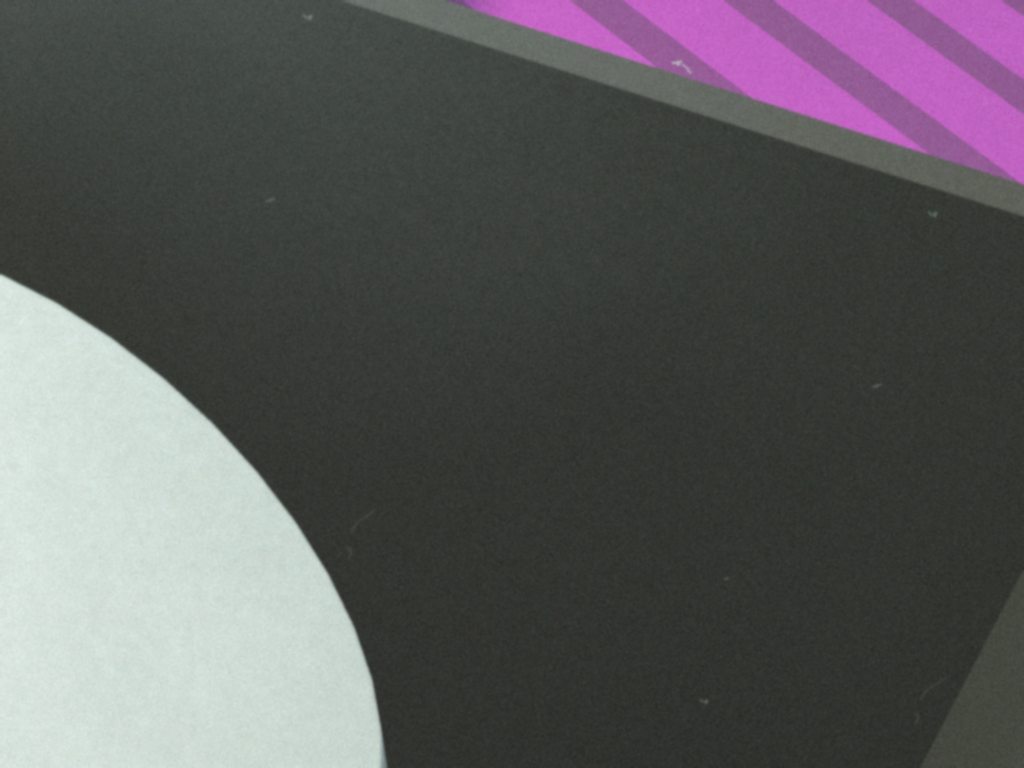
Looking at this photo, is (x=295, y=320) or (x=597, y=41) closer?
(x=295, y=320)

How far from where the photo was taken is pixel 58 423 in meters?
0.330

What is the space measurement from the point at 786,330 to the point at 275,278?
60mm

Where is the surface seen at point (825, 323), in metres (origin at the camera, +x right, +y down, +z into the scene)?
(0.037, -0.007, 0.401)

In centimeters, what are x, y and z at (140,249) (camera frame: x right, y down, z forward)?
(-4.3, -1.6, 39.8)

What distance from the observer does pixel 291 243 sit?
39.7 centimetres

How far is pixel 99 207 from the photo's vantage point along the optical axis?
0.395 m

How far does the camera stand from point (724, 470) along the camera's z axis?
16.24 inches

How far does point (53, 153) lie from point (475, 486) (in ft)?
0.216

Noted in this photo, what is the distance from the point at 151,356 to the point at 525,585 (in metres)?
0.055

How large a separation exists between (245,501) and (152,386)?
0.050ft

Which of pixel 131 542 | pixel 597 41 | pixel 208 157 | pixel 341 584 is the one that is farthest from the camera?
pixel 597 41

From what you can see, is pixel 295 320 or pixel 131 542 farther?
pixel 295 320

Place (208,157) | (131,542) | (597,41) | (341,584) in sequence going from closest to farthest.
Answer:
(131,542), (208,157), (341,584), (597,41)

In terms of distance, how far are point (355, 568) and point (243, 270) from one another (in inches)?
1.73

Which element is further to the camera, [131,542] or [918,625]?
[918,625]

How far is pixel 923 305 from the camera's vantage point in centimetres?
39.9

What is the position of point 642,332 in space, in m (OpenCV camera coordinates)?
(0.015, -0.006, 0.402)

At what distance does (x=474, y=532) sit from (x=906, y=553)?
0.053m

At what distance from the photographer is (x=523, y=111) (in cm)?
38.7

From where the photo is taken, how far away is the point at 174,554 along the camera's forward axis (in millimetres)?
328

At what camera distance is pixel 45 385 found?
33.3cm

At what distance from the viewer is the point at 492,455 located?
1.353 ft
